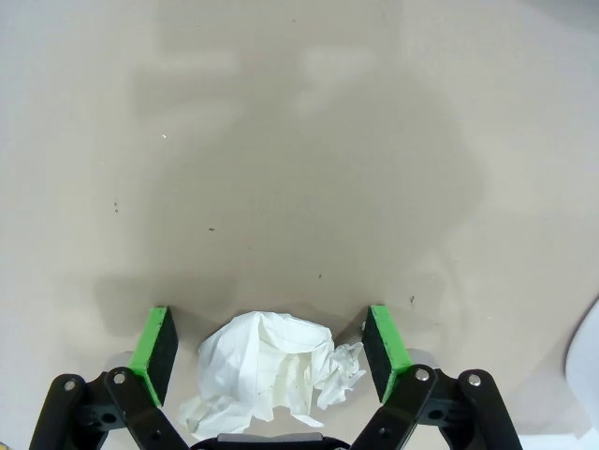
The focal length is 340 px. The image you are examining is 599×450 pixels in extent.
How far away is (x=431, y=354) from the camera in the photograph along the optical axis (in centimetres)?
15.6

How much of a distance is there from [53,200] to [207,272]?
69mm

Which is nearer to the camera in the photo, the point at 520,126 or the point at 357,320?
the point at 520,126

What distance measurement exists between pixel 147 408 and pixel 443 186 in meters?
0.119

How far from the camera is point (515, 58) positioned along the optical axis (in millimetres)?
94

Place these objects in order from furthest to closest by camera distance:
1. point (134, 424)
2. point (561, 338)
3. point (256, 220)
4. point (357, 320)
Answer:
point (561, 338) > point (357, 320) > point (256, 220) > point (134, 424)

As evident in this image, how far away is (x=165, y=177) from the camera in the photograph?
10.8cm

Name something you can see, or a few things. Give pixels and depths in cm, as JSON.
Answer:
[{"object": "tan table", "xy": [281, 141], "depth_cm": 10.5}]

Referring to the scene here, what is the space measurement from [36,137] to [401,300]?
0.160 m

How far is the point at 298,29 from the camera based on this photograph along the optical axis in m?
0.089

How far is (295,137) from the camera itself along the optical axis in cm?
10.5

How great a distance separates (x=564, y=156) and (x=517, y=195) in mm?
31

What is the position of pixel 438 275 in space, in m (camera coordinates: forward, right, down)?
(0.133, 0.058, 0.017)

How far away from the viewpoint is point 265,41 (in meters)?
0.091

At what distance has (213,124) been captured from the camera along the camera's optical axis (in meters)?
0.101

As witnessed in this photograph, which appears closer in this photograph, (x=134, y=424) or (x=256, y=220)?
(x=134, y=424)

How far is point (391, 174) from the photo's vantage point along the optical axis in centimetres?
11.3

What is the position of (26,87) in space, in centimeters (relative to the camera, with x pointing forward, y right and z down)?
(8.6, -10.0, -5.3)
